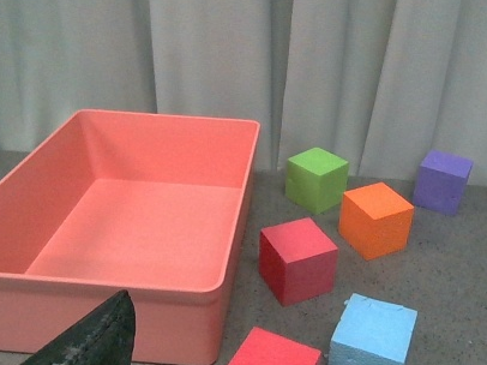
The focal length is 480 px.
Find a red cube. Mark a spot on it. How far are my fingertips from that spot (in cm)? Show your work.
Where the fingertips would meet: at (335, 309), depth ~ 10.2 cm
Red cube: at (296, 253), depth ~ 47.1 cm
Ahead = object depth - fingertip depth = 47.1 - 10.2 = 36.9 cm
Right of the fingertips ~ 0.0 cm
Down from the fingertips ~ 1.3 cm
Total distance = sqrt(ahead**2 + right**2 + down**2) = sqrt(36.9**2 + 0.0**2 + 1.3**2) = 36.9 cm
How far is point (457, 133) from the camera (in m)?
0.70
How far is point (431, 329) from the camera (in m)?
0.48
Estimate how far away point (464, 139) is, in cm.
70.3
